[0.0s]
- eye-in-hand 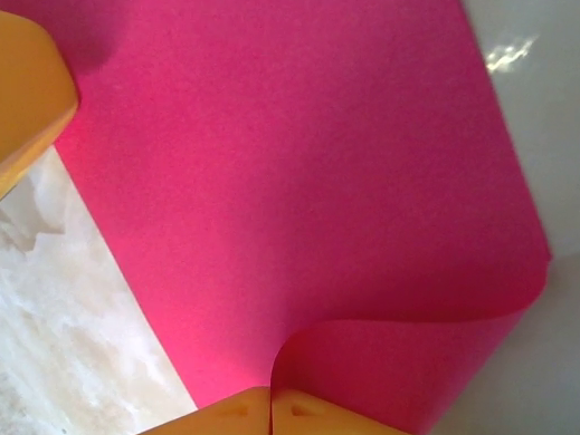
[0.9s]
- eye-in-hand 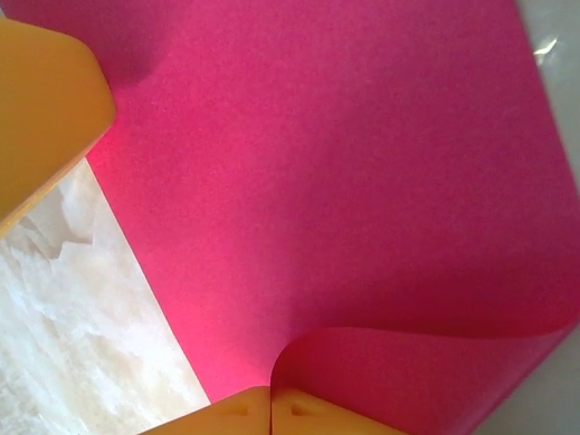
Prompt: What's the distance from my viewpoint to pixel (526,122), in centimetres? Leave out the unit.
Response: 5.3

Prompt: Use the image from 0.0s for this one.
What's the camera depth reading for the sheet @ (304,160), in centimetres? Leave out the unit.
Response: 7.0

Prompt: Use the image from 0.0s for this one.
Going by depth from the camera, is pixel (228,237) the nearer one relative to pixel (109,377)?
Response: Yes

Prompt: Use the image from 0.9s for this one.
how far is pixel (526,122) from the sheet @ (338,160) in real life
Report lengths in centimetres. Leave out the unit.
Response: 2.6

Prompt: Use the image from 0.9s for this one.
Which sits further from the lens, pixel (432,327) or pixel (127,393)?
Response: pixel (127,393)

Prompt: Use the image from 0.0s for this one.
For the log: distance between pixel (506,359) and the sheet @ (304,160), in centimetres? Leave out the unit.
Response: 4.2

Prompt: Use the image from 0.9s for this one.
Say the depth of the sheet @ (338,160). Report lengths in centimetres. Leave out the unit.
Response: 6.9

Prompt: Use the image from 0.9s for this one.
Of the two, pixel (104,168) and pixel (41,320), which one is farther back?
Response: pixel (41,320)

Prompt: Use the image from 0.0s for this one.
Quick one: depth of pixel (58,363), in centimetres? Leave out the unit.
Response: 16.4

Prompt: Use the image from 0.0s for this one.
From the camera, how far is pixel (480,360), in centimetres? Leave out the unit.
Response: 6.6

